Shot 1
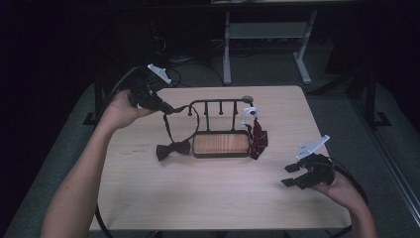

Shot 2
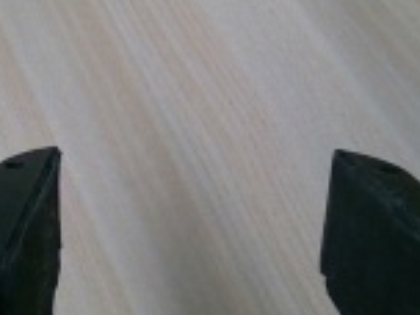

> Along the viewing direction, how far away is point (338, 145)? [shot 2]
That's 17.2 centimeters.
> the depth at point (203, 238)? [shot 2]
About 16.4 centimeters.
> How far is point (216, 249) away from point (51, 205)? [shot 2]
They're about 7.6 centimeters apart.
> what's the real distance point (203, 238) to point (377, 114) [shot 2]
About 6.0 centimeters, straight-line.
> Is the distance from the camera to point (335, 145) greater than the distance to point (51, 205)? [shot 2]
Yep.
